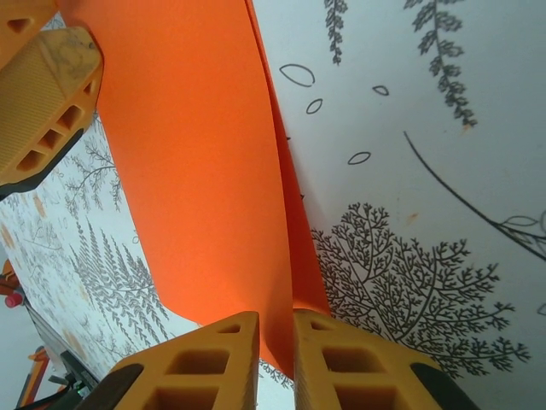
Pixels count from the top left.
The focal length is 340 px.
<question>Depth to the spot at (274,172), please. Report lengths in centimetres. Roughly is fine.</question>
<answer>around 9 cm</answer>
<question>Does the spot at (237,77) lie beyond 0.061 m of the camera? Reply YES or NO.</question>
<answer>YES</answer>
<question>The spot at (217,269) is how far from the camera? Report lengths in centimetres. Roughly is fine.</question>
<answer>around 12 cm</answer>
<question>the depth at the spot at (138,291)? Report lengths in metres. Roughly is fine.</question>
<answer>around 0.19 m</answer>
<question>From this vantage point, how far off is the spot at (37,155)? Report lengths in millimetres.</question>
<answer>around 134 mm</answer>
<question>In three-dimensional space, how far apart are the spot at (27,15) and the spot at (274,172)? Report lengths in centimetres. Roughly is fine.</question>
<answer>around 8 cm</answer>
